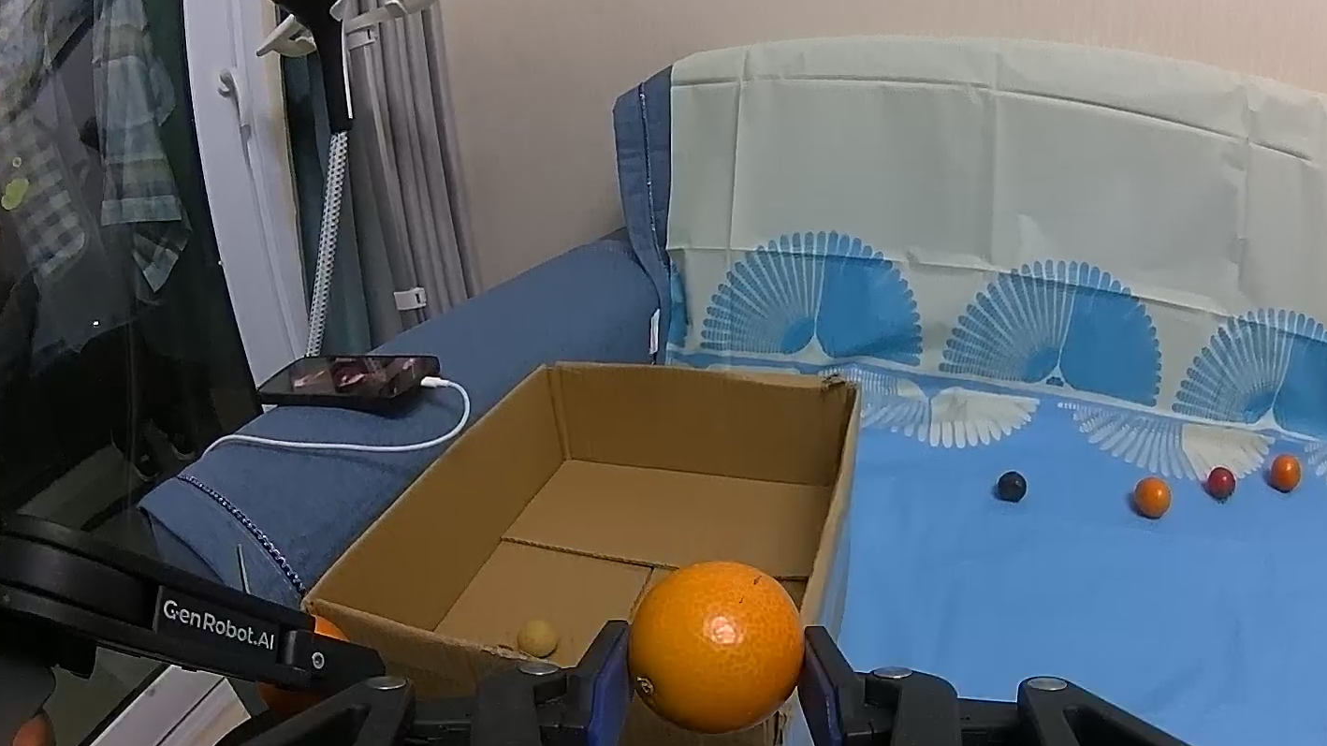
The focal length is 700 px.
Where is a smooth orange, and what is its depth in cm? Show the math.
Location: (716, 633)
Edge pixels: (629, 647), (803, 647)
Size in pixels = 803 - 629 = 174 px
True size ≈ 3.3 cm
Depth = focal length · true size / size in pixels = 700 · 3.3 / 174 = 13.3 cm
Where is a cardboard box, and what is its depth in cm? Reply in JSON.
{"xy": [596, 480], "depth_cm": 63.7}
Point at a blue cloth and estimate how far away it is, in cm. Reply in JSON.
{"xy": [295, 510], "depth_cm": 40.5}
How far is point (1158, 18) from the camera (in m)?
0.643
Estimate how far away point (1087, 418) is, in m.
0.721
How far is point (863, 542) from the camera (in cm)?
59.1
